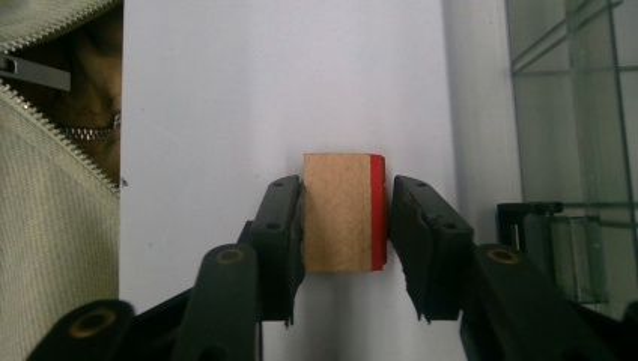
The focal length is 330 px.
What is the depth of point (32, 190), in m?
0.123
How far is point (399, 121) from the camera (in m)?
0.114
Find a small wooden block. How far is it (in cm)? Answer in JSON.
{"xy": [343, 212], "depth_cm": 8.8}
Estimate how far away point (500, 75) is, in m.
0.114
